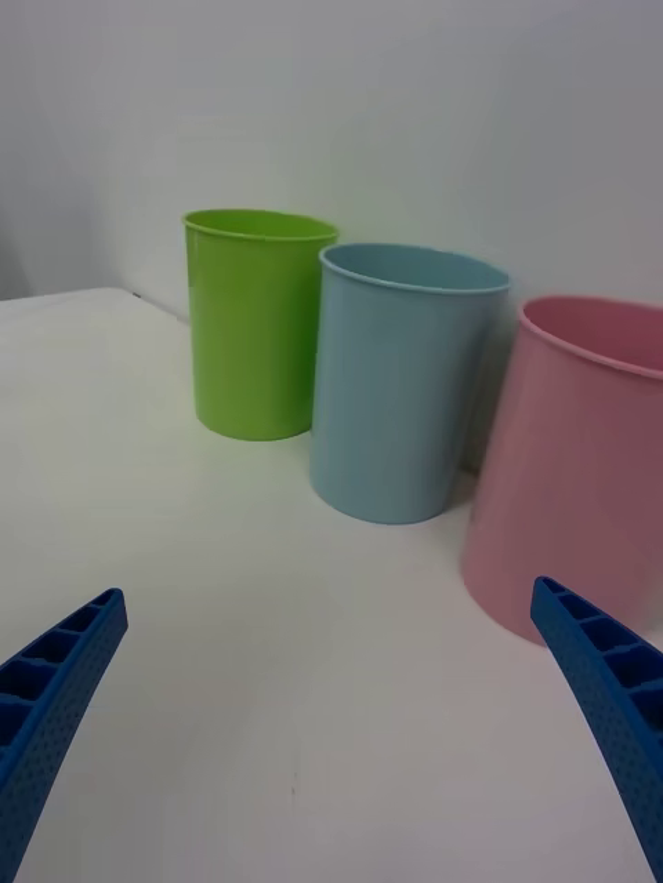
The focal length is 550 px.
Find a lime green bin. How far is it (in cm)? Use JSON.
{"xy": [254, 298], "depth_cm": 52.8}
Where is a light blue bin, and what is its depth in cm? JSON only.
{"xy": [399, 353], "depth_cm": 42.3}
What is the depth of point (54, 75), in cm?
94.8
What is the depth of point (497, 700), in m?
0.360
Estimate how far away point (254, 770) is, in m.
0.306
